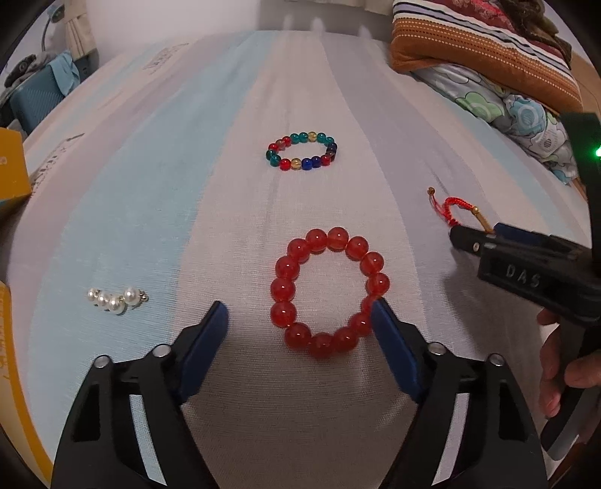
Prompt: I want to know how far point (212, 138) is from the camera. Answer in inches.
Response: 8.2 inches

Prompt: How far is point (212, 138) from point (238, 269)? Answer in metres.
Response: 0.157 metres

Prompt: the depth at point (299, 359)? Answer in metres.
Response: 0.106 metres

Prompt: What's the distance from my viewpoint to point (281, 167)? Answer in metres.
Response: 0.186 metres

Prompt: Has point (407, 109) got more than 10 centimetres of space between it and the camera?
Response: Yes

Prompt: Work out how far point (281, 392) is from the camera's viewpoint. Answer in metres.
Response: 0.096 metres

